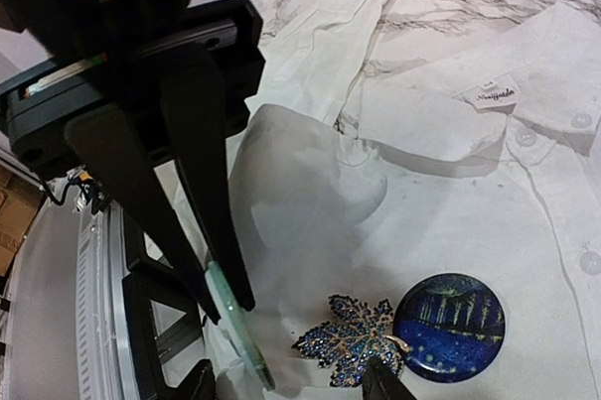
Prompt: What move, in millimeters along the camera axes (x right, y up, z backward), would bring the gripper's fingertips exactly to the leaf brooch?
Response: [24, 0, -25]

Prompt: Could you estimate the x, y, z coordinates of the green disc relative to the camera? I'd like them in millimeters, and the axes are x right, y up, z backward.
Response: [-10, -41, -86]

